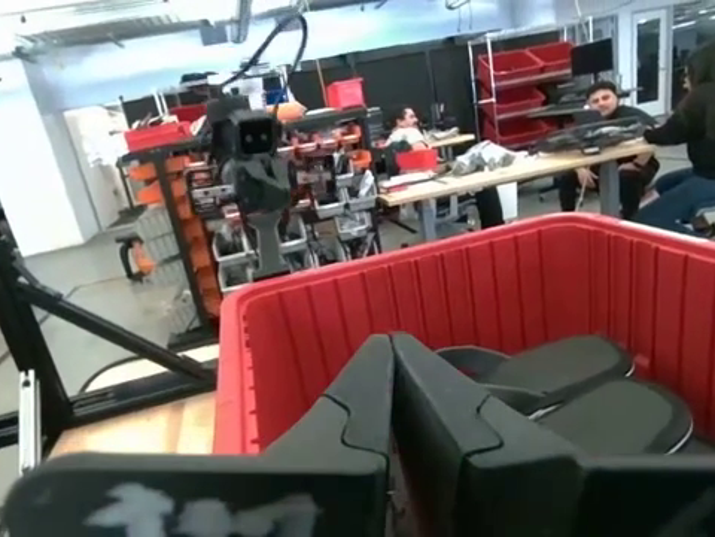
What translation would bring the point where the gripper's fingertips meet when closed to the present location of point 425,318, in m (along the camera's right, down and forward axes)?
(0.068, 0.036, 0.425)

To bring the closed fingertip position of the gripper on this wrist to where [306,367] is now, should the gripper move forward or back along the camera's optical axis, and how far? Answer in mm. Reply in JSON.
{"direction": "forward", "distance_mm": 416}

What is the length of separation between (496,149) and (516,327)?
7.426 feet

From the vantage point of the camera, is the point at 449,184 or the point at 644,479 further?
the point at 449,184

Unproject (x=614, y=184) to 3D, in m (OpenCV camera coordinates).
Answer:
(1.456, -0.477, 2.764)

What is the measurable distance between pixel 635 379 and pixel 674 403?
4.8 centimetres

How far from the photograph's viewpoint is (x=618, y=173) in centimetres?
277.0

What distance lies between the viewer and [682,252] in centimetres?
43.6

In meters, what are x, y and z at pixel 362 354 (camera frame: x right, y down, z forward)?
(0.001, 0.016, 0.091)

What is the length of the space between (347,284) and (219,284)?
212.7cm

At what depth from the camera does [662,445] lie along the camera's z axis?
1.051 ft

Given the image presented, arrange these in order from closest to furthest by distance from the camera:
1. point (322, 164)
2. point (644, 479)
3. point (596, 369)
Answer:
point (644, 479), point (596, 369), point (322, 164)

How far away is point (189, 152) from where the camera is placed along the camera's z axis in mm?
2356

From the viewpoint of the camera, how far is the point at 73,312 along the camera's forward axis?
0.658m

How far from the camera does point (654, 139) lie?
2.267 meters

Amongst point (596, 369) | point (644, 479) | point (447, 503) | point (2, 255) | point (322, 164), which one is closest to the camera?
point (644, 479)

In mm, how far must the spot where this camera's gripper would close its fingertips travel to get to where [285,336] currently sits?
411

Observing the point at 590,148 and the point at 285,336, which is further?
the point at 590,148

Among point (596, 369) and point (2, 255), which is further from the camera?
point (2, 255)

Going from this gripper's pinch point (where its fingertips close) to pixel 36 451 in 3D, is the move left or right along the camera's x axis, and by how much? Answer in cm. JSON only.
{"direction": "left", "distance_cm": 43.6}

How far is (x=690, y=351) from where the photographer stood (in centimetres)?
44.8

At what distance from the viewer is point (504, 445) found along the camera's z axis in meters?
0.059

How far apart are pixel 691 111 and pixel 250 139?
2132mm

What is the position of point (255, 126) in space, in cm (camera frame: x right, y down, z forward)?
(-12.2, -16.9, 56.8)

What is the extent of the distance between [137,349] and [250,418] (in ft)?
1.572

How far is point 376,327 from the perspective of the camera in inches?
20.79

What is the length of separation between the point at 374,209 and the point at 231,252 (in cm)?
72.7
